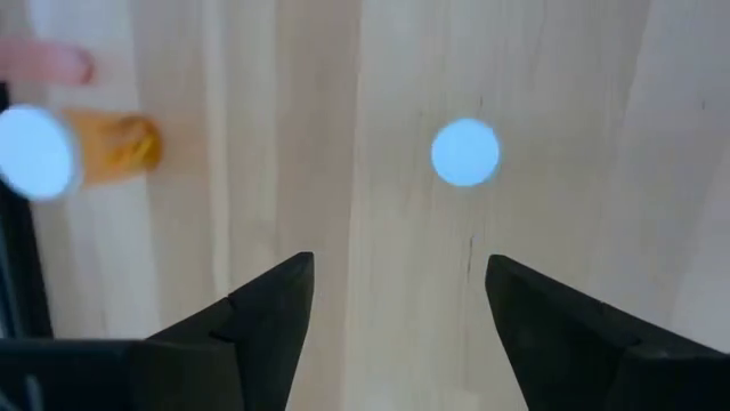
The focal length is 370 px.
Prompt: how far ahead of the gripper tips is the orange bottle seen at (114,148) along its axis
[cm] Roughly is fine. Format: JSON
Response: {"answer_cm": 11}

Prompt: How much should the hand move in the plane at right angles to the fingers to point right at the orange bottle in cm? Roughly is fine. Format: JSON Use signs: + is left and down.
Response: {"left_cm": 15, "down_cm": -2}

